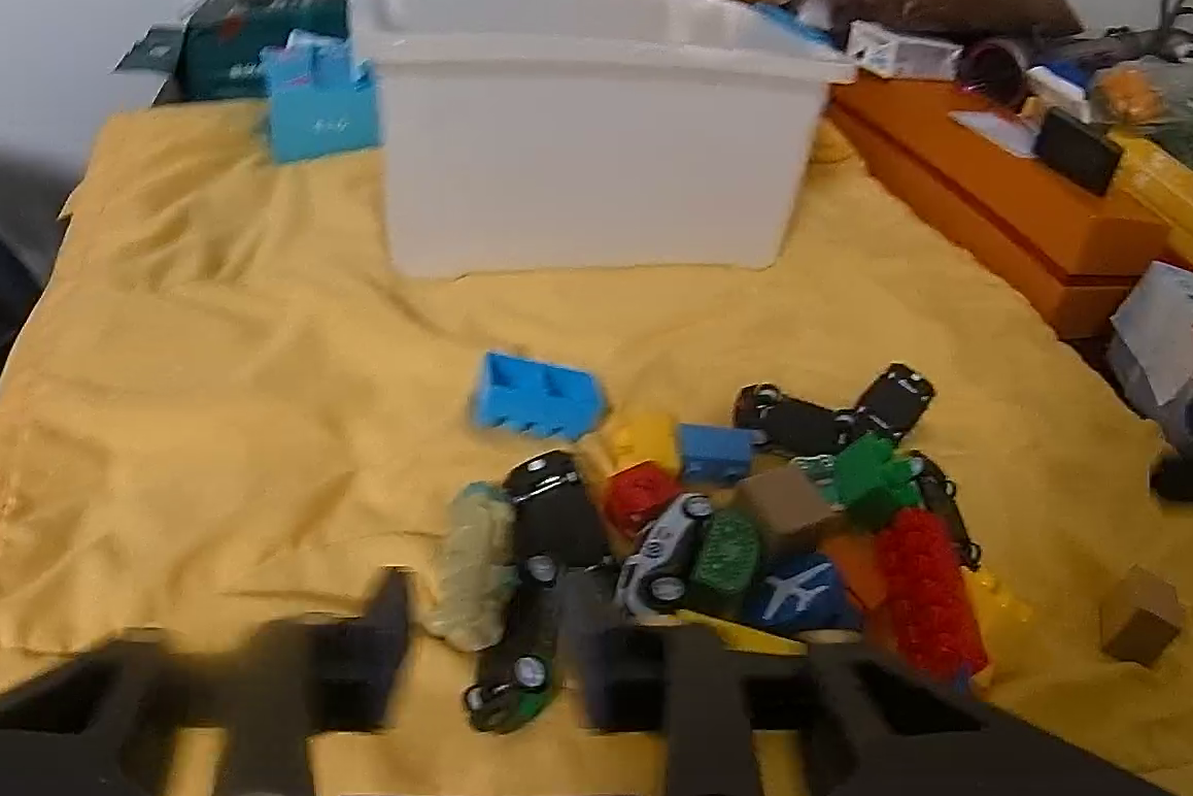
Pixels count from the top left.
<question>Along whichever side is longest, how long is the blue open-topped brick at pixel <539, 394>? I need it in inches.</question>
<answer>About 2.2 in, I think.</answer>
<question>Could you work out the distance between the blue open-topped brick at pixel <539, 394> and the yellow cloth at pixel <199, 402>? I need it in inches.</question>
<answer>About 5.9 in.</answer>
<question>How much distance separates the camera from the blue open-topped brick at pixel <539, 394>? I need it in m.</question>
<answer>Somewhere near 0.317 m.</answer>
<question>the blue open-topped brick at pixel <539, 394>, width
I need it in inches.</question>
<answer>About 1.3 in, judging by the image.</answer>
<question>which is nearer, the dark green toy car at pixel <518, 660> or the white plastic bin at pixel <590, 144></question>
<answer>The dark green toy car, I think.</answer>
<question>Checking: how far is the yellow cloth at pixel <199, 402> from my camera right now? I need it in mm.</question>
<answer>That's 323 mm.</answer>
